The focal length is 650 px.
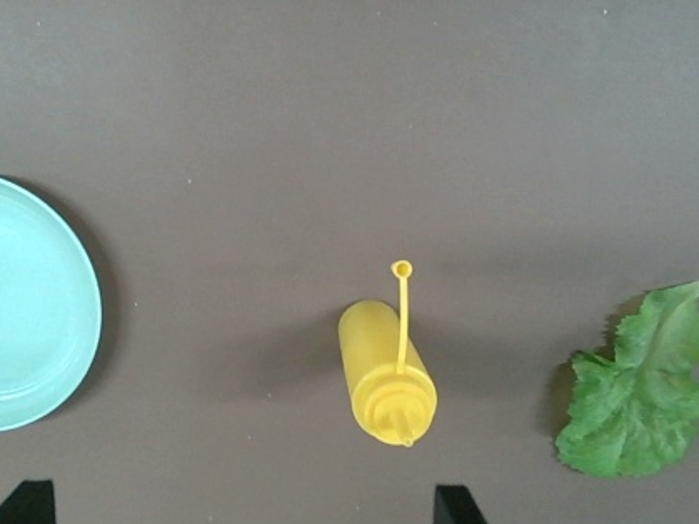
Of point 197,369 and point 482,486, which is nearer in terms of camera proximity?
point 197,369

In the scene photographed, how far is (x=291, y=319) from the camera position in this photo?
493mm

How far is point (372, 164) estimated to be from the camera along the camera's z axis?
47.4 cm

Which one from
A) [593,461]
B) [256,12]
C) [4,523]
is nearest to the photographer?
[4,523]

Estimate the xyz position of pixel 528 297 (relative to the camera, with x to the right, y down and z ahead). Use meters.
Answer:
(0.136, 0.028, 0.507)

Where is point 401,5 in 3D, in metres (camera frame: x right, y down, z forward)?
(0.035, -0.178, 0.453)

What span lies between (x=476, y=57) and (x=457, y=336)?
207mm

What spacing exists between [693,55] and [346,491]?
419mm

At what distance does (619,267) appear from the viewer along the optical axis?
509 mm

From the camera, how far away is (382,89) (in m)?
0.464

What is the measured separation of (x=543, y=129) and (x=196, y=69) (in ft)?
0.830

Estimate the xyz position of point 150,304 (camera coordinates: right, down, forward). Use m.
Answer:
(-0.151, 0.033, 0.481)

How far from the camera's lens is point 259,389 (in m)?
0.503

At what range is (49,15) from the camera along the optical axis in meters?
0.432

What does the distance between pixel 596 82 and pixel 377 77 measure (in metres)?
0.157

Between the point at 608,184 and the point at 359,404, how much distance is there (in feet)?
0.869

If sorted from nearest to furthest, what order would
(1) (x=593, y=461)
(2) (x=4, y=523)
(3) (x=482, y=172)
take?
(2) (x=4, y=523)
(3) (x=482, y=172)
(1) (x=593, y=461)

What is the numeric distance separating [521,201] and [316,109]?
16.6cm

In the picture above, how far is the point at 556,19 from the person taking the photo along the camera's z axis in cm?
46.5

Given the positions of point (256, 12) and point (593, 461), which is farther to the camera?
point (593, 461)

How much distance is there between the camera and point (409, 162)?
1.564 feet

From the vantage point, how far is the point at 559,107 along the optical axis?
478 mm

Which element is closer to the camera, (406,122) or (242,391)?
(406,122)
